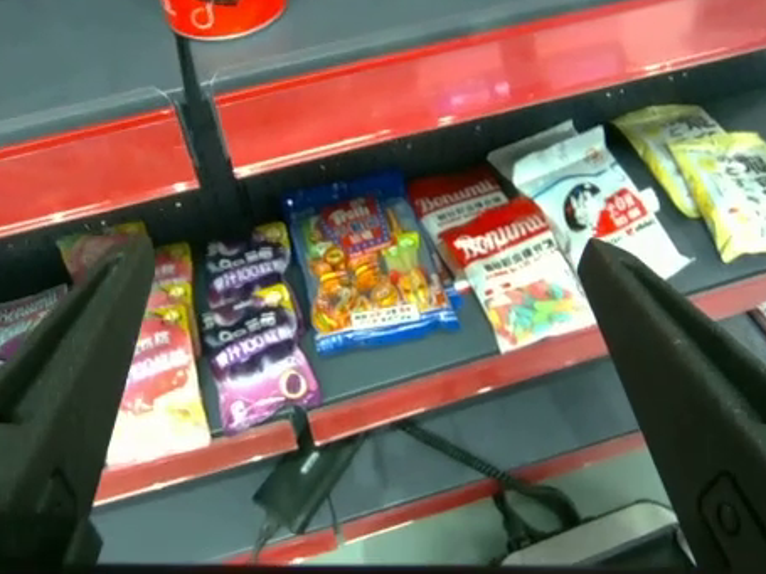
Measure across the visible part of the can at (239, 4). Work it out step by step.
Real span ≈ 6.1 cm
Edges: (164, 4), (285, 4)
Apparent span = 285 - 164 = 121 px
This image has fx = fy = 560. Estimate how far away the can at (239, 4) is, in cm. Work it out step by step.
Distance from the camera = focal length × real span / apparent span = 560 × 6.1 / 121 = 28.2 cm
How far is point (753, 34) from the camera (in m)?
0.295
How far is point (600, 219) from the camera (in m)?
0.657
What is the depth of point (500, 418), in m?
0.972
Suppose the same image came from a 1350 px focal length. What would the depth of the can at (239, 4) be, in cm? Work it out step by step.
Distance from the camera = focal length × real span / apparent span = 1350 × 6.1 / 121 = 68.1 cm
